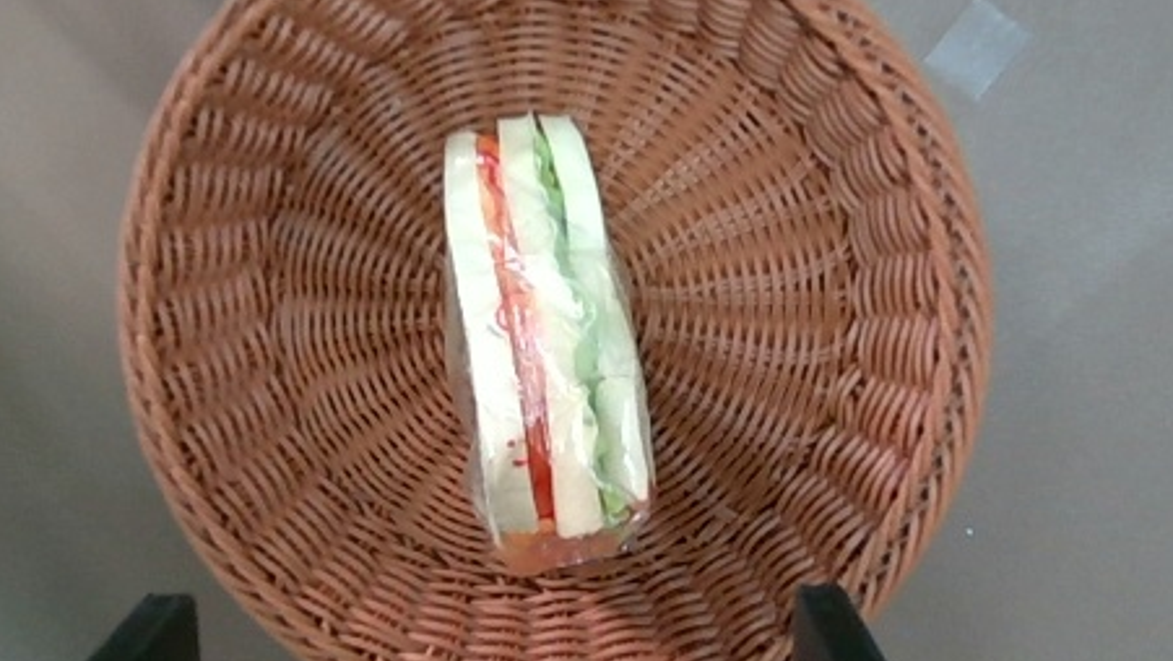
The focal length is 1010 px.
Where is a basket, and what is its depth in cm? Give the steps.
Position in the image: (773, 147)
Edges: (120, 307), (987, 307)
Size in the image = 987 − 120 = 867 px
Physical size ≈ 29.0 cm
Distance from the camera = focal length × physical size / size in the image = 1010 × 29.0 / 867 = 33.8 cm
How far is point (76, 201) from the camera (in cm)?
41.5
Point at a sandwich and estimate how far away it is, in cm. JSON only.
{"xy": [547, 376], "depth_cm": 28.4}
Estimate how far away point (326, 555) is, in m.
0.37
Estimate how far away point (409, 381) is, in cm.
38.4
